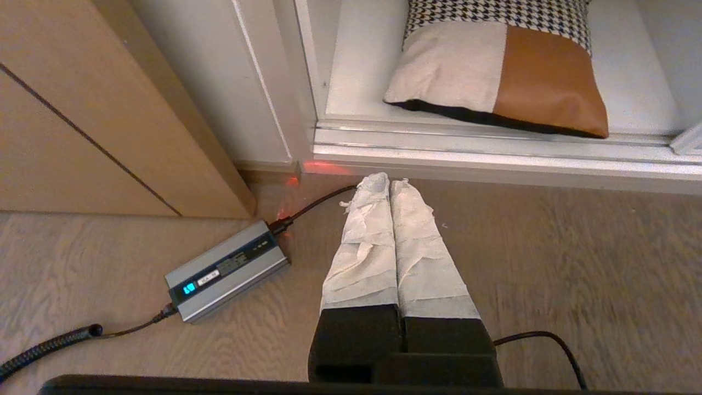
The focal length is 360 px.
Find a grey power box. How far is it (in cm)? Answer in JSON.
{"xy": [247, 258], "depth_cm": 67.4}
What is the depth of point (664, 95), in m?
0.774
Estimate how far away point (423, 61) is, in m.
0.678
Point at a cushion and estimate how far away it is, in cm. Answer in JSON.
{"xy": [493, 69], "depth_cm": 66.4}
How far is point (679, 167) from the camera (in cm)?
70.8
